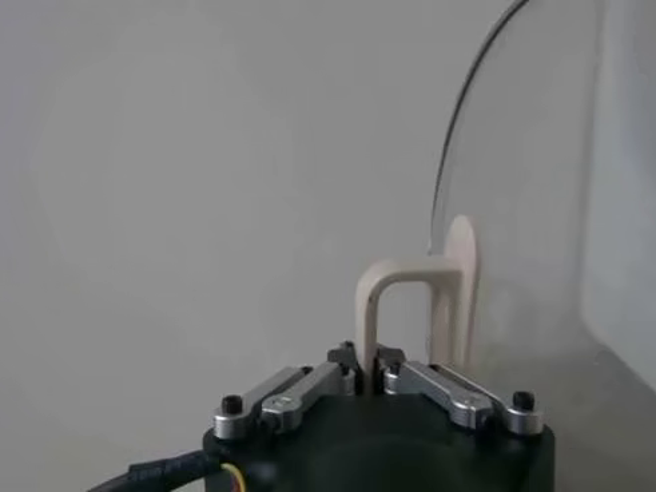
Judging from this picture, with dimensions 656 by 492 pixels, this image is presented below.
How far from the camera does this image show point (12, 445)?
794mm

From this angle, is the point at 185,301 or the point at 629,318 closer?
the point at 629,318

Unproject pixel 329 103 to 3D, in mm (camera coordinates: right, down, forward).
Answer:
(2, -185, 574)

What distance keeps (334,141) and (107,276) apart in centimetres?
40.5

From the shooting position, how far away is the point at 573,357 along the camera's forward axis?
618 mm

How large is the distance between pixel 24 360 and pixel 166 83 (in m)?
0.525

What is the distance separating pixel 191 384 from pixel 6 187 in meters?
0.407

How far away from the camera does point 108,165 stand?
632mm

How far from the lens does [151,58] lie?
0.583 metres

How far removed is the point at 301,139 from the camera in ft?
1.937

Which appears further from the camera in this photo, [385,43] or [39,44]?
[39,44]

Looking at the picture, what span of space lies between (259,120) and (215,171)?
0.309 ft

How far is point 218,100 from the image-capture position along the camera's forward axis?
1.926ft

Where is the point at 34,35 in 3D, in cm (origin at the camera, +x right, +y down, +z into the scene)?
(-39.2, -28.0, 59.4)

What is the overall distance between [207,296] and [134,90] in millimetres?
304

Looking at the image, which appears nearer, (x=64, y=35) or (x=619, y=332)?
(x=619, y=332)

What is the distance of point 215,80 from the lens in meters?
0.580

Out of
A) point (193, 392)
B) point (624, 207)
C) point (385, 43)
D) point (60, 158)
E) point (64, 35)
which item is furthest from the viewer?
point (193, 392)

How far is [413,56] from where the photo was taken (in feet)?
1.802

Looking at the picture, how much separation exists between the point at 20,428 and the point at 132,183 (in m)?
0.510

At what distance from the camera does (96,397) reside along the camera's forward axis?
0.744 metres

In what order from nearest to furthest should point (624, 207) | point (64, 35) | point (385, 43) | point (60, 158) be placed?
point (624, 207), point (385, 43), point (64, 35), point (60, 158)

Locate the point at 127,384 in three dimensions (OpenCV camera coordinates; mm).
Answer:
(-330, 228, 728)
